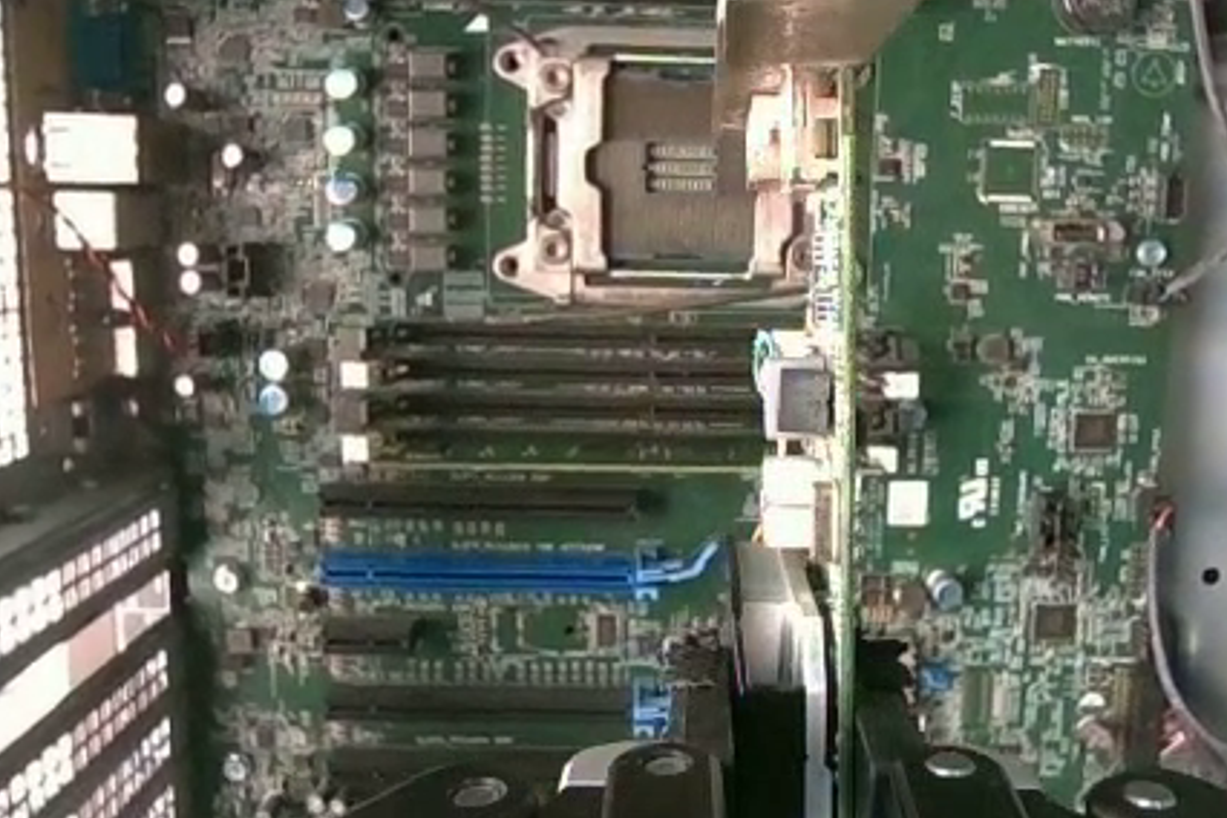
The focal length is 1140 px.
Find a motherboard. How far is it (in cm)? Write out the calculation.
Location: (528, 338)
Endpoints: (165, 341), (1165, 341)
Size in pixels = 1165 − 165 = 1000 px
True size ≈ 28.4 cm
Distance = focal length × true size / size in pixels = 1140 × 28.4 / 1000 = 32.4 cm
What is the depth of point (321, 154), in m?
0.313
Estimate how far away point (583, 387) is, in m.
0.323
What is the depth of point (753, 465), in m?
0.327
